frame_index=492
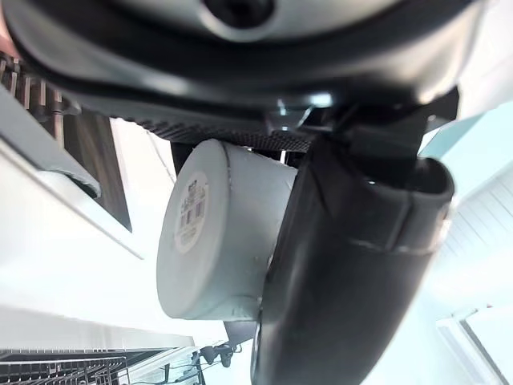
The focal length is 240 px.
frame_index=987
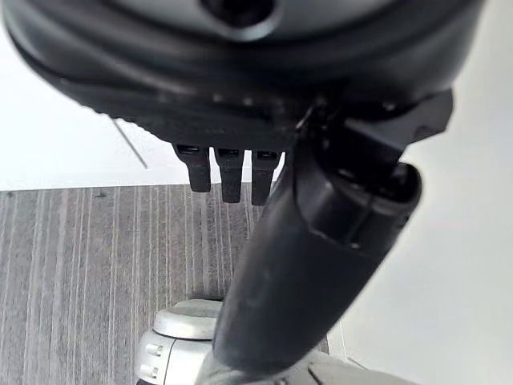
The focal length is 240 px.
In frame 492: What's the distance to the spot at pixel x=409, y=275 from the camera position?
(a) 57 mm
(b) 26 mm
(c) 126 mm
a
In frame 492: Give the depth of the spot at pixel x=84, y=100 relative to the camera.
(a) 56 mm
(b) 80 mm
a
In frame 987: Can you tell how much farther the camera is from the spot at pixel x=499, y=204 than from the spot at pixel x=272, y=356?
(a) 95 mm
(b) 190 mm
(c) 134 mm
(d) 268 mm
a
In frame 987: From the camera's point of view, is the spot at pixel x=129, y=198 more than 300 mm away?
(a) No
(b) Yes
b
